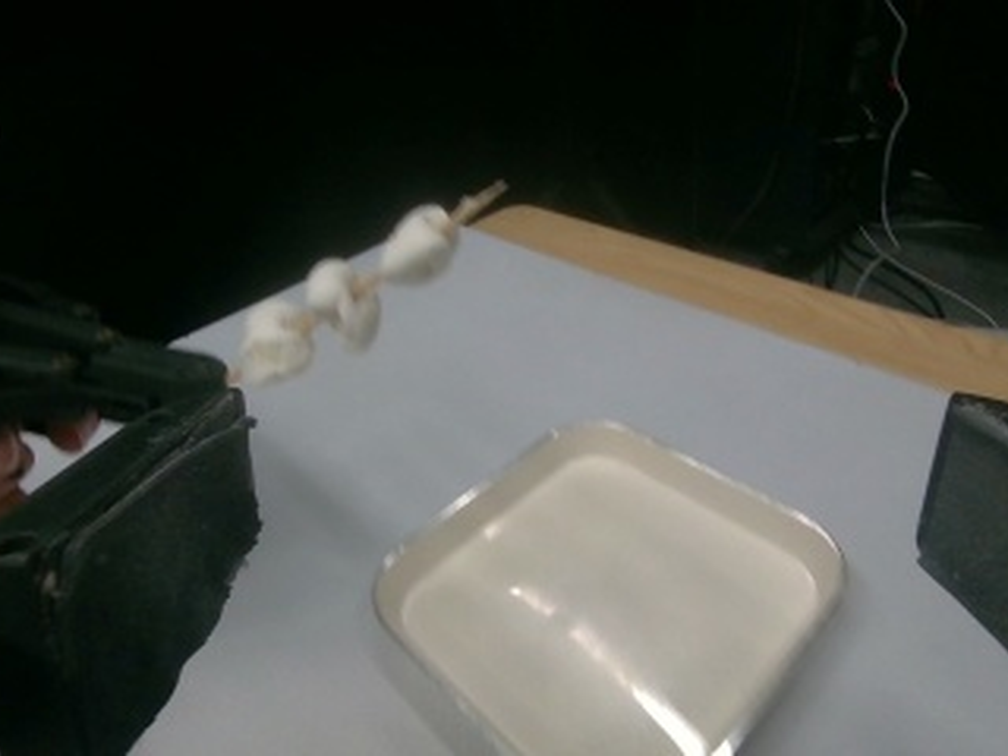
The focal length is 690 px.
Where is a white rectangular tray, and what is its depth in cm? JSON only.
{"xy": [606, 600], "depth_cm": 28.2}
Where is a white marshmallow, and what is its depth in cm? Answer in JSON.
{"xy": [420, 244], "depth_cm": 17.7}
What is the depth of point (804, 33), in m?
1.25
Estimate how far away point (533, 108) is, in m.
1.45
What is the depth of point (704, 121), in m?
1.42
